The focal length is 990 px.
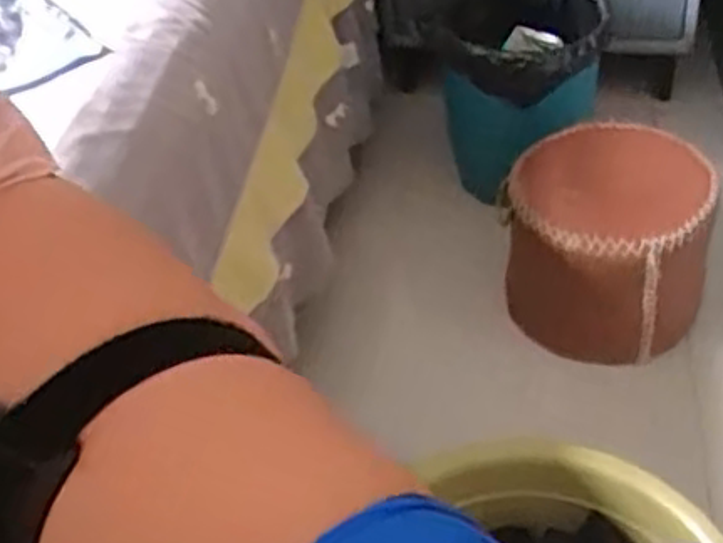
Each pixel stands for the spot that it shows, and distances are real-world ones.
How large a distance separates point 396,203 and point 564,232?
36.9 cm

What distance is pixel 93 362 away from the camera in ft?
0.95

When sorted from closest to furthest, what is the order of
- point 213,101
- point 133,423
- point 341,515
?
point 341,515
point 133,423
point 213,101

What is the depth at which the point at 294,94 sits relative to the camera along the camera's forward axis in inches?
41.08

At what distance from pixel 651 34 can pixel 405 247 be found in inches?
18.50

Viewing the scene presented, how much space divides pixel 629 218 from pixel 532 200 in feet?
0.35

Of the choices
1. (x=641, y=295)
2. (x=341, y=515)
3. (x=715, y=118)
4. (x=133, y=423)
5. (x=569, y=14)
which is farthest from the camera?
(x=715, y=118)

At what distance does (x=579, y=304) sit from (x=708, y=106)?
50.5 cm

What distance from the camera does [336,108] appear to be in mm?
1206

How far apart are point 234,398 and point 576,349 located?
91.8cm

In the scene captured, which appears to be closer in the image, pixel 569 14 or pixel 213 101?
pixel 213 101

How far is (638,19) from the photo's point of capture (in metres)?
1.35

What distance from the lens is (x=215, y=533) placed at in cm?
24.7

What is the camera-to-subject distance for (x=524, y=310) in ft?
3.77

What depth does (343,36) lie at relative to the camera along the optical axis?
119.8cm

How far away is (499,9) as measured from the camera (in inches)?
50.64

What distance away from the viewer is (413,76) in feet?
4.66

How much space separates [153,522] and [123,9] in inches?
28.06

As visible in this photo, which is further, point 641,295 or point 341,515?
point 641,295

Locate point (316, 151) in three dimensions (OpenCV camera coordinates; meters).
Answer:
(-0.055, -0.148, 1.221)

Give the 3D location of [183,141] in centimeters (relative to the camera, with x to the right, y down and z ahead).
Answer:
(-14.5, -10.8, 82.7)

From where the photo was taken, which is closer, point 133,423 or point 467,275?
point 133,423

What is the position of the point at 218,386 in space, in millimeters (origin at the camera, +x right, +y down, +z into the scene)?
(-38, 30, 277)
